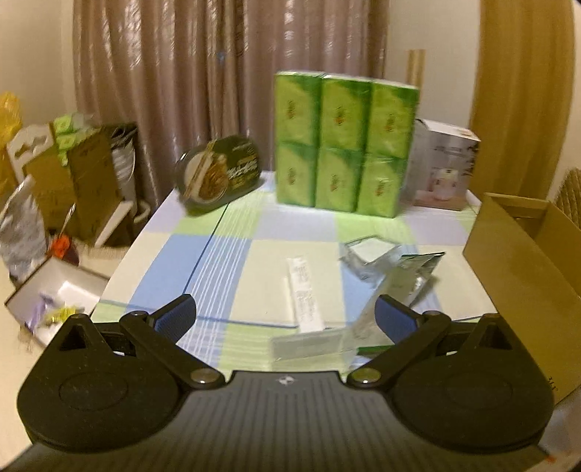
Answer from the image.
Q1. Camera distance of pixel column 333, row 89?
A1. Roughly 15.9 in.

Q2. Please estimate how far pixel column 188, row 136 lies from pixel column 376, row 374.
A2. Straight line: 61.0 in.

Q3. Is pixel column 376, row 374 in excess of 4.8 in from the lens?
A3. no

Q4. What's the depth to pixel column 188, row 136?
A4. 54.1 in from the camera.

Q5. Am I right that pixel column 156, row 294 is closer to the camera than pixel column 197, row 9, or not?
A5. yes

